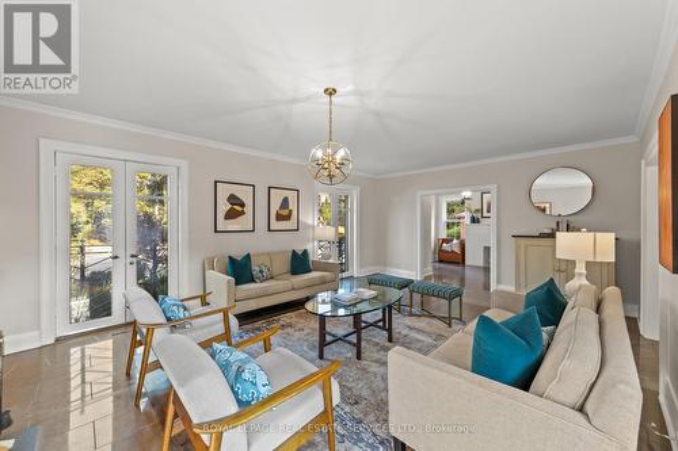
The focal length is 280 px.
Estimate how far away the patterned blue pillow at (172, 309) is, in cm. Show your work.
Opposite edges: (160, 308), (188, 308)
Physical size ~ 23.3 cm
Size in the image = 188 - 160 = 28 px
Depth = focal length * physical size / size in the image = 280 * 23.3 / 28 = 233.0 cm
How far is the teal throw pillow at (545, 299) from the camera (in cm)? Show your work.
Opposite edges: (534, 287), (557, 325)
Physical size ~ 31.6 cm
Size in the image = sqrt((557 - 534)**2 + (325 - 287)**2) = 44 px
Depth = focal length * physical size / size in the image = 280 * 31.6 / 44 = 201.1 cm
